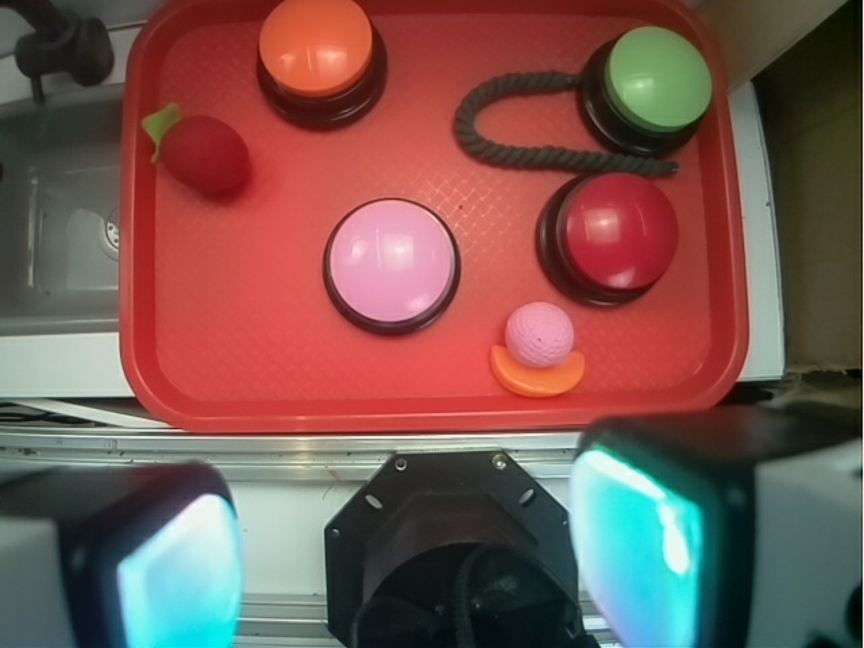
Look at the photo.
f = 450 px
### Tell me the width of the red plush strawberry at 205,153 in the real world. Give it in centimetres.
4.3 centimetres

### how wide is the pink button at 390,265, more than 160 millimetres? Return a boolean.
false

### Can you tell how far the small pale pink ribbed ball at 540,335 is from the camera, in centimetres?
25.3 centimetres

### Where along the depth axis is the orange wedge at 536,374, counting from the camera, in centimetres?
27.2 centimetres

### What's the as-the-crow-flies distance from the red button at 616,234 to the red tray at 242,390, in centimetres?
24.7 centimetres

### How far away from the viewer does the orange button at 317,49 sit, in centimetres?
26.1 centimetres

